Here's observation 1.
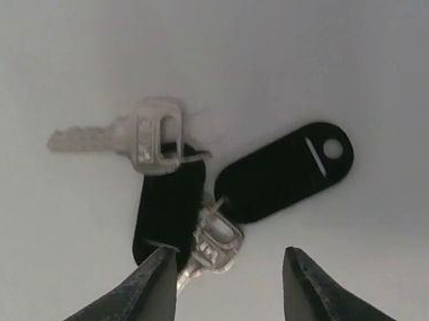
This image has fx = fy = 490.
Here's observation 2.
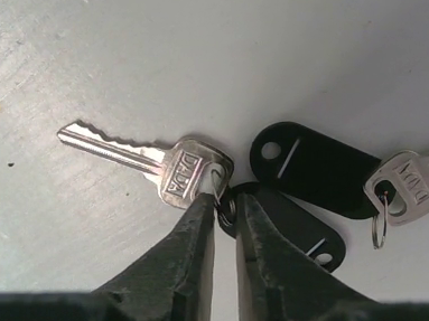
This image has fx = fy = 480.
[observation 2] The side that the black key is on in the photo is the right.
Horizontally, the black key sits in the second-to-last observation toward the right.
